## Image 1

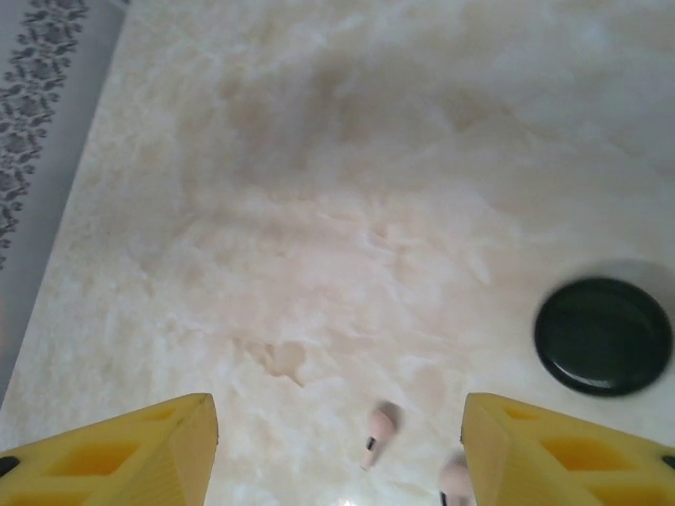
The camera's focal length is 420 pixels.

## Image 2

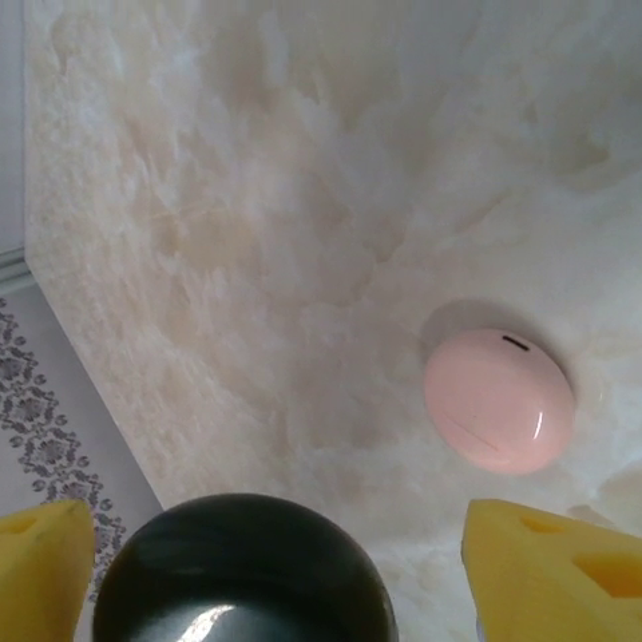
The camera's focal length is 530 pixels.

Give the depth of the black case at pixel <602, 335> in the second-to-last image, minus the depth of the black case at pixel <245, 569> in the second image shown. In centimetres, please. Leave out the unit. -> 8.9
